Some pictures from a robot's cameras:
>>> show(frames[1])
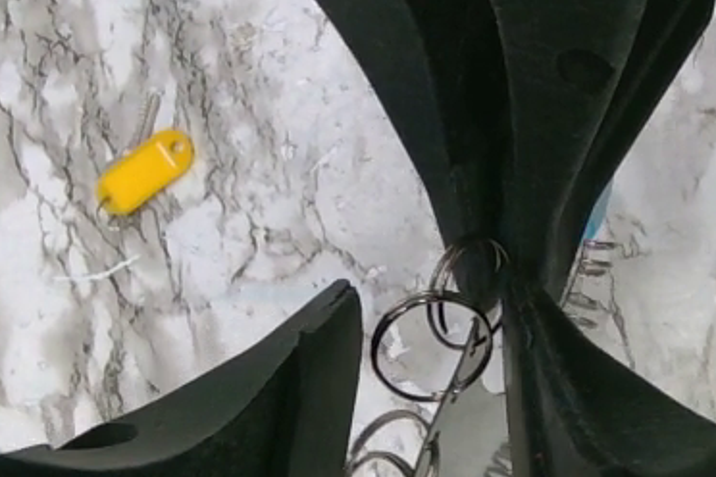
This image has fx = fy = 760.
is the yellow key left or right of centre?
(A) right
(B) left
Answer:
(B)
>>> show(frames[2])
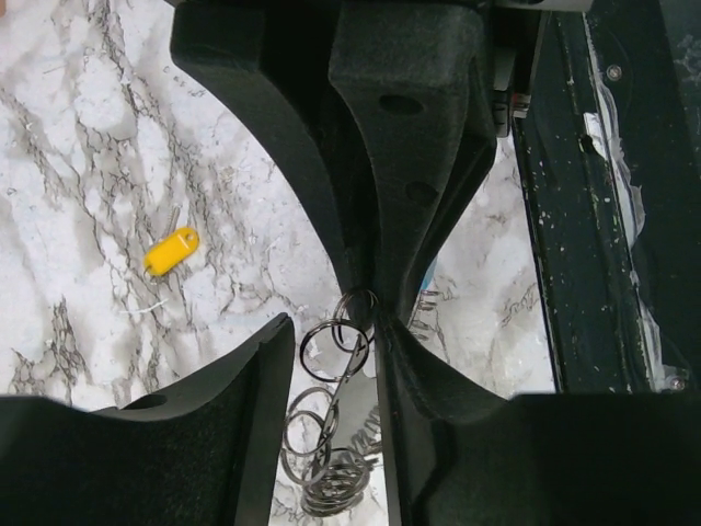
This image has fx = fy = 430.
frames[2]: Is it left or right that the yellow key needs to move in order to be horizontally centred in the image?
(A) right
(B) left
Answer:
(A)
